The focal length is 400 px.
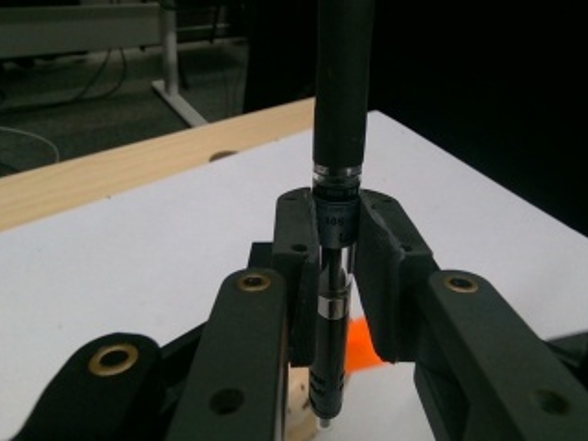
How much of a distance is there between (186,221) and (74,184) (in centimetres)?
13.7

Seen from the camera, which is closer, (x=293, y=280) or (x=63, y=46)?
(x=293, y=280)

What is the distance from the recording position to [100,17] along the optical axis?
1.412 m

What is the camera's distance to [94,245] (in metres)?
0.327

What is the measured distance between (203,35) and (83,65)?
643mm

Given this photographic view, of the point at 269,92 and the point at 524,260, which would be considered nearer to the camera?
the point at 524,260

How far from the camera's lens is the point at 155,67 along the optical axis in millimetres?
1919

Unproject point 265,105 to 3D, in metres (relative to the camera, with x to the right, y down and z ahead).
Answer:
(-0.103, -0.419, 1.461)

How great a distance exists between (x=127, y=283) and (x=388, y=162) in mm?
324

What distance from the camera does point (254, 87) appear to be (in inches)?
57.94

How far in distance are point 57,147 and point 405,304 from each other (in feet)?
5.089

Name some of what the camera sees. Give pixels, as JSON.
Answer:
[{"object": "small tan cup", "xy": [300, 407]}, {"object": "pen", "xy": [342, 111]}]

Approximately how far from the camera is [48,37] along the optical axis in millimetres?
1358

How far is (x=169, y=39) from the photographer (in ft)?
5.070

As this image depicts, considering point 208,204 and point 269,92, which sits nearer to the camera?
point 208,204

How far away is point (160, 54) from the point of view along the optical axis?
202.5cm

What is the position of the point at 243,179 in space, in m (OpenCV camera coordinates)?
(-0.052, -0.043, 0.417)

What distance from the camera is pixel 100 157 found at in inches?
17.40
